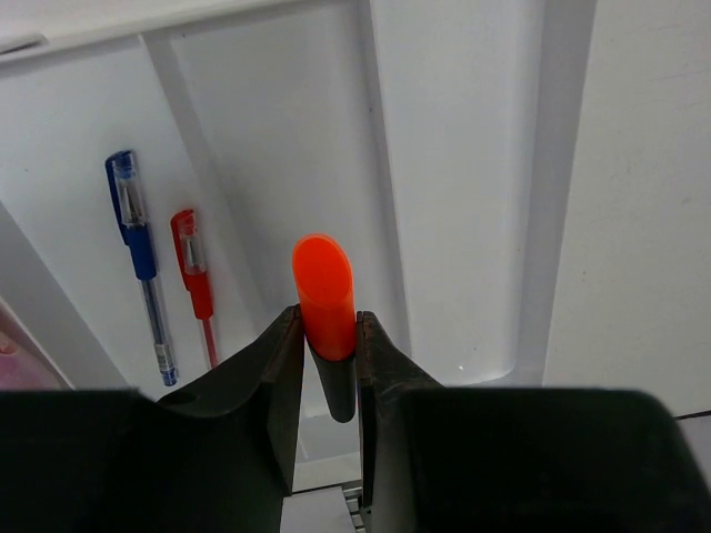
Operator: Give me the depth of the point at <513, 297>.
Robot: About 27.9 centimeters.
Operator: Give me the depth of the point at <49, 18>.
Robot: About 16.8 centimeters.
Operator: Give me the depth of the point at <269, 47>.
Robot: About 18.2 centimeters.
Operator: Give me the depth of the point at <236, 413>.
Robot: About 6.2 centimeters.
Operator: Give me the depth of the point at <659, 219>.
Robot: About 25.8 centimeters.
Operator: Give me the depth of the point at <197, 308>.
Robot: About 24.2 centimeters.
